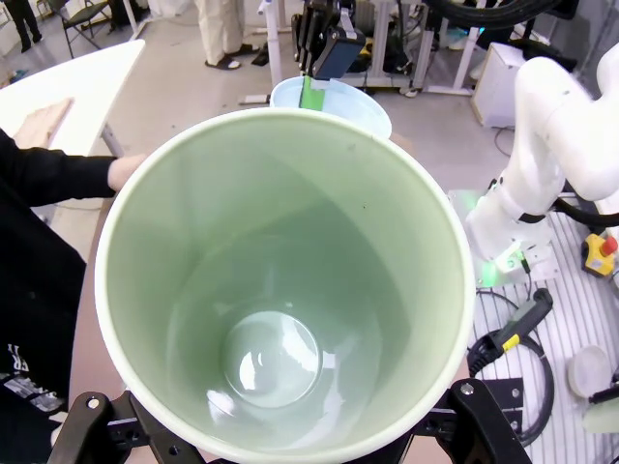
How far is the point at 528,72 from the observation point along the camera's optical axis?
421 millimetres

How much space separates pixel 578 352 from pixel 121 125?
8.191 feet

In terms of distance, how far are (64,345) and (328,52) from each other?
55.9cm

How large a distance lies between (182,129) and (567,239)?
1.97 meters

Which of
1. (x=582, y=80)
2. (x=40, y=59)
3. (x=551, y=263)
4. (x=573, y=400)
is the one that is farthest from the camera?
(x=40, y=59)

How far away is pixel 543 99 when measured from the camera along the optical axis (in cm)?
40.1

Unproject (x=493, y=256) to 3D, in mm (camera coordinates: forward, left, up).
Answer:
(643, -389, -35)

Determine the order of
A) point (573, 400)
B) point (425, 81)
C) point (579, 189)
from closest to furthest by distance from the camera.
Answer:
point (579, 189) < point (573, 400) < point (425, 81)

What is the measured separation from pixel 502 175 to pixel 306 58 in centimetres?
43.5

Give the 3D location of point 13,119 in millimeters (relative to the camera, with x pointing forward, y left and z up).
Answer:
(816, 945, 393)

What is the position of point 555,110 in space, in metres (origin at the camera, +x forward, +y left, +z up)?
(0.384, -0.360, 0.183)

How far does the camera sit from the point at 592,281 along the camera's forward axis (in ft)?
2.06

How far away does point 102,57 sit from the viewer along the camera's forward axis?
0.93 m

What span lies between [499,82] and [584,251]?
1356 mm

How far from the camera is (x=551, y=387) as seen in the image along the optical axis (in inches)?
20.60

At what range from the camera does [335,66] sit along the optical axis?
11.03 inches

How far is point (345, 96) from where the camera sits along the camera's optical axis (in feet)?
1.07

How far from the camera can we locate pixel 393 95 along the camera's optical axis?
6.703 ft

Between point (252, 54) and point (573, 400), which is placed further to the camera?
point (252, 54)

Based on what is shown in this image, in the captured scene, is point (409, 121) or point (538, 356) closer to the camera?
point (538, 356)

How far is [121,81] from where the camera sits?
83.4cm

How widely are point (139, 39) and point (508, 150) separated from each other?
3176 mm

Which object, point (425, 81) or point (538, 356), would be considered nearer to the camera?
point (538, 356)
